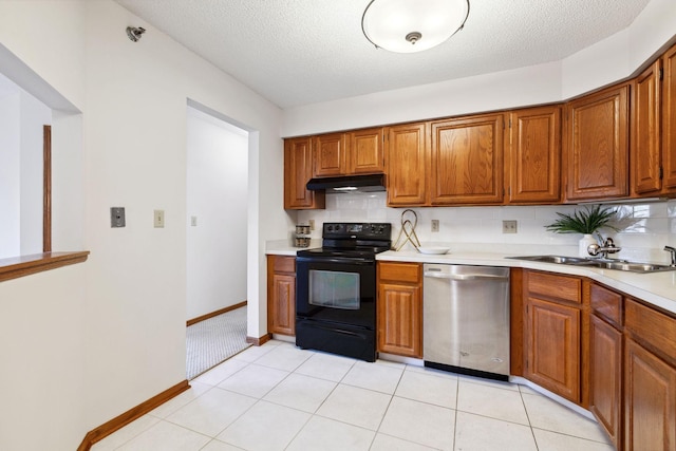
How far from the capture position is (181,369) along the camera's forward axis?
2.06 m

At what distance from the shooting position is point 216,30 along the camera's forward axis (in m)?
1.90

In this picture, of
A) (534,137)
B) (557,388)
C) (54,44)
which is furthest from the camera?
(534,137)

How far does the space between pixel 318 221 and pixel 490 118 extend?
1.96 m

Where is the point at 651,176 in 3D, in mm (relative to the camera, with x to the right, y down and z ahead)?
(1803, -280, 1688)

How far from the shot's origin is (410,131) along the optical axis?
270 cm

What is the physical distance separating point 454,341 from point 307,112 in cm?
255

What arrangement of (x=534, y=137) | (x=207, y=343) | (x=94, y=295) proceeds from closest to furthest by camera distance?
(x=94, y=295)
(x=534, y=137)
(x=207, y=343)

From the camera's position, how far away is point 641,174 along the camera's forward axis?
1.77 metres

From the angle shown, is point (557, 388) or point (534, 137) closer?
point (557, 388)

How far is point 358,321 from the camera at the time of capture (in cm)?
254

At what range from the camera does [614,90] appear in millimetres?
1942

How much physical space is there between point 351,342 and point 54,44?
258 centimetres

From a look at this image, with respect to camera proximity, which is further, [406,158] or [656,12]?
[406,158]

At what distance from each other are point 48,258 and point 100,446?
1070 millimetres

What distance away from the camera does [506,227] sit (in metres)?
2.64

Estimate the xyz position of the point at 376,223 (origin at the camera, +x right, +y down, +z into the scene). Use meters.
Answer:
(0.40, -0.02, 3.04)

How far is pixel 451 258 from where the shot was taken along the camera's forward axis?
7.45ft

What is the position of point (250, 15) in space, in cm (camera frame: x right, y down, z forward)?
(-52, -126, 176)

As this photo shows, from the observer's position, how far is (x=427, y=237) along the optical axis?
290 centimetres

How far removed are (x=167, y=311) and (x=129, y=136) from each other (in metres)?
1.13

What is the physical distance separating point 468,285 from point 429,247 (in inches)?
20.2

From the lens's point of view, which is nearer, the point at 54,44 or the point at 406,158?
the point at 54,44
